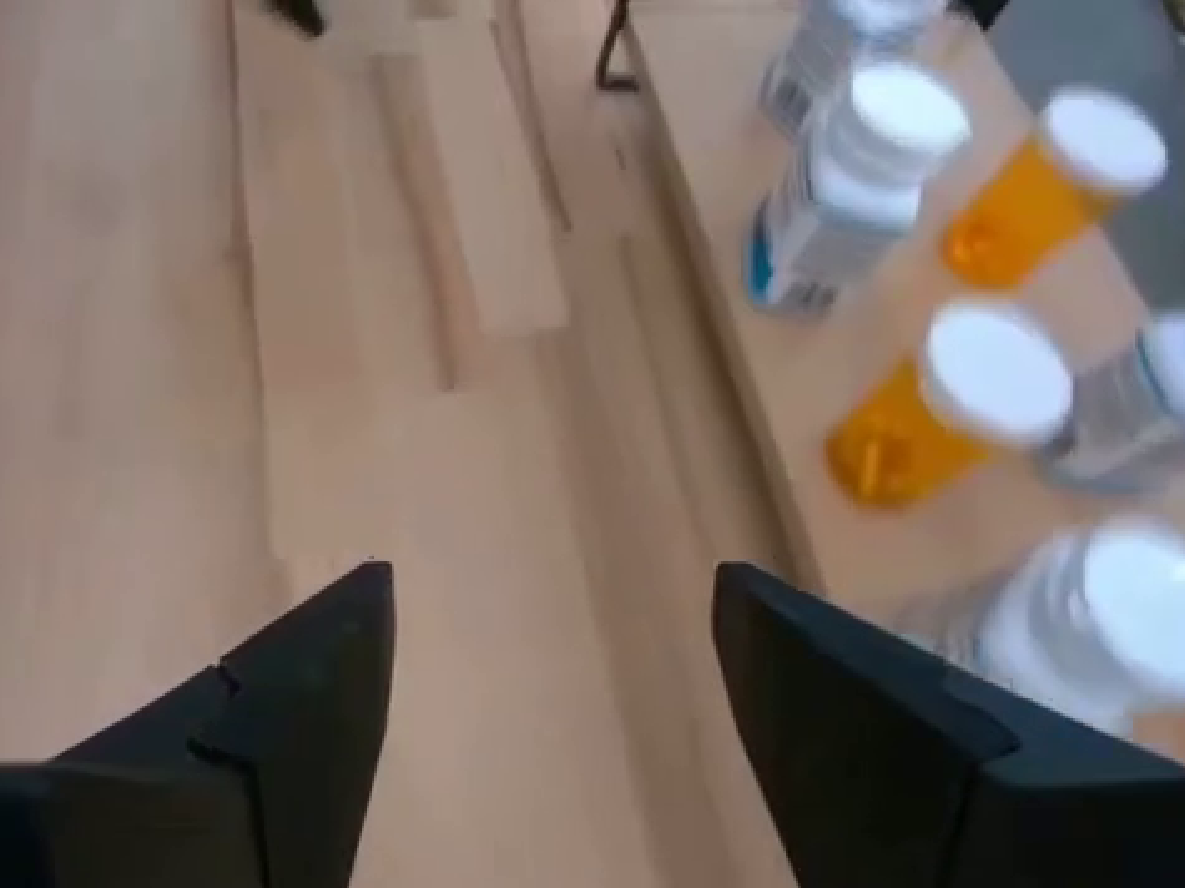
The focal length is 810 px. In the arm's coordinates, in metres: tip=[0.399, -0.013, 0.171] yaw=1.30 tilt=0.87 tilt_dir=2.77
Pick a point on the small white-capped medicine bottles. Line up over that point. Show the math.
Small white-capped medicine bottles: at (936, 402)
Spot straight below the gripper: (453, 777)
Offset right in the picture: about 0.130 m
Offset up in the picture: about 0.092 m
Picture right, in the arm's axes = (cos(yaw), sin(yaw)) = (cos(1.30), sin(1.30)) = (0.267, 0.964)
Picture up, in the arm's axes = (-sin(yaw), cos(yaw)) = (-0.964, 0.267)
Move = offset right * picture right + offset up * picture up = 0.130 * (0.267, 0.964) + 0.092 * (-0.964, 0.267) = (-0.054, 0.150) m
Goal = tip + move = (0.399, -0.013) + (-0.054, 0.150) = (0.345, 0.137) m
Length of the move = sqrt((-0.054)^2 + 0.150^2) = 0.159 m
Already lined up (within 0.02 m)? 0.159 >= 0.02, so no
